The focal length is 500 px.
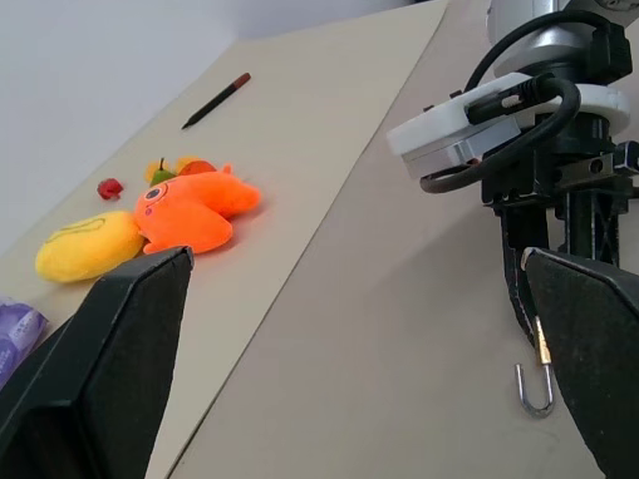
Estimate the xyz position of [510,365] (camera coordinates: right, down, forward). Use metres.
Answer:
(0.094, 0.062, 0.243)

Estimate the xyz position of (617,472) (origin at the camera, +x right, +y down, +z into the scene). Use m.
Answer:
(0.045, 0.035, 0.075)

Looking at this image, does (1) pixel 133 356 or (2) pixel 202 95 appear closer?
(1) pixel 133 356

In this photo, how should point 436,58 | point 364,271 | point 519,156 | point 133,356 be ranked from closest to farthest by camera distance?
point 133,356, point 519,156, point 364,271, point 436,58

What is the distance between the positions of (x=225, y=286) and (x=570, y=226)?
0.238m

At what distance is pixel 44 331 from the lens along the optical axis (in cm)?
40.7

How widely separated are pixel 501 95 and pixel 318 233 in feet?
0.647

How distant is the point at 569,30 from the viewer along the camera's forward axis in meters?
0.240

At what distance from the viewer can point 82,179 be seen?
65.5cm

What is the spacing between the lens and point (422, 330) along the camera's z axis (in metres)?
0.278

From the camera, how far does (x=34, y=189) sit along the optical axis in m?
0.605

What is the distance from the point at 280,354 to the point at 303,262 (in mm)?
79

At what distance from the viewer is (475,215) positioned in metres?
0.332

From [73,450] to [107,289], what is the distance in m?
0.024

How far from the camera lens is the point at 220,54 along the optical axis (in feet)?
2.799

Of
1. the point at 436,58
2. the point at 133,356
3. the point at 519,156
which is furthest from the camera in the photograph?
the point at 436,58

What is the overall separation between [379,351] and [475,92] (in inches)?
5.73

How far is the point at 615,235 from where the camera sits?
237 mm

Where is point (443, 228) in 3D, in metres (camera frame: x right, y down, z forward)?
(0.083, -0.007, 0.333)

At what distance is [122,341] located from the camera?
0.227ft

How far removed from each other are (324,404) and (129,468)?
0.203 metres

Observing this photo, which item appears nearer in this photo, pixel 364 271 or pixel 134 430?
pixel 134 430

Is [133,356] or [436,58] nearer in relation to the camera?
[133,356]
